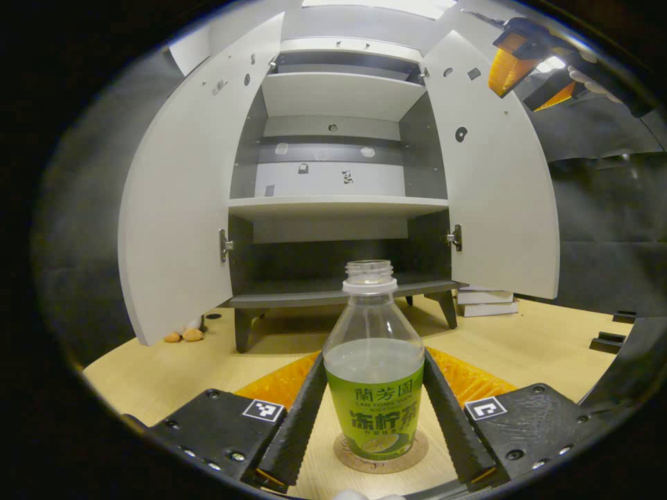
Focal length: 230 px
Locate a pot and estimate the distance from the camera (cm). I can't answer that: there isn't a pot in the photo.
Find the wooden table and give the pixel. (530, 347)
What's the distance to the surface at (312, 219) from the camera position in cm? Around 58.0 centimetres.
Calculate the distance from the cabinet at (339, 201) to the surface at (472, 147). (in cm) Around 28.4 centimetres.
